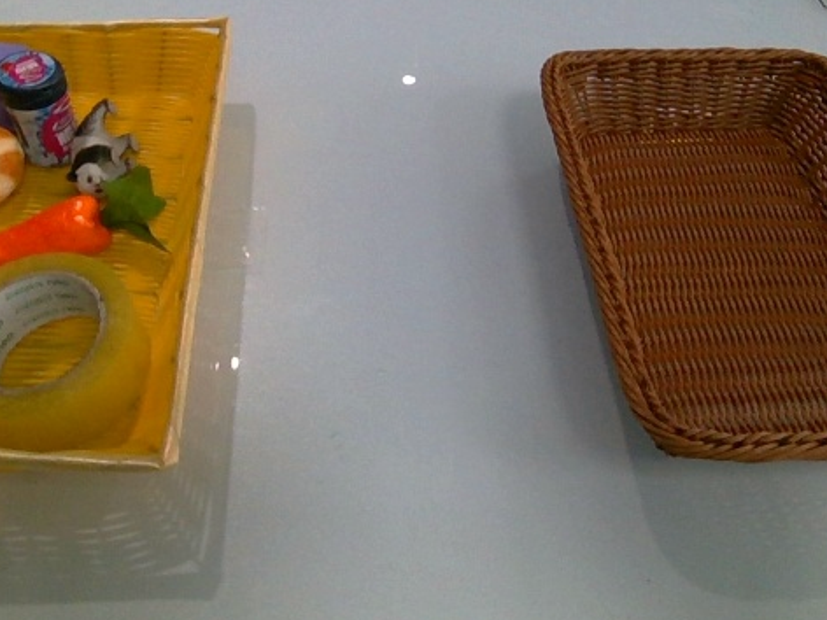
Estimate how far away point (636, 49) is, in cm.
56.3
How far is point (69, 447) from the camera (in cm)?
39.3
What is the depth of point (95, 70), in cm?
61.4
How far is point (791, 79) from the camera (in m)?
0.576
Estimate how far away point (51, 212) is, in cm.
48.6
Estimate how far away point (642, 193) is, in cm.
53.4
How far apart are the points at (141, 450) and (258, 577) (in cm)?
9.8
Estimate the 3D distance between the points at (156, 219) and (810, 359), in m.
0.461
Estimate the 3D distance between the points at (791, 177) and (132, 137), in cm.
54.0
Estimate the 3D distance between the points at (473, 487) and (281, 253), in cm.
22.3
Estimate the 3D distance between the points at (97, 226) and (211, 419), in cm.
16.5
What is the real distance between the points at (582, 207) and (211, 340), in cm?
26.6
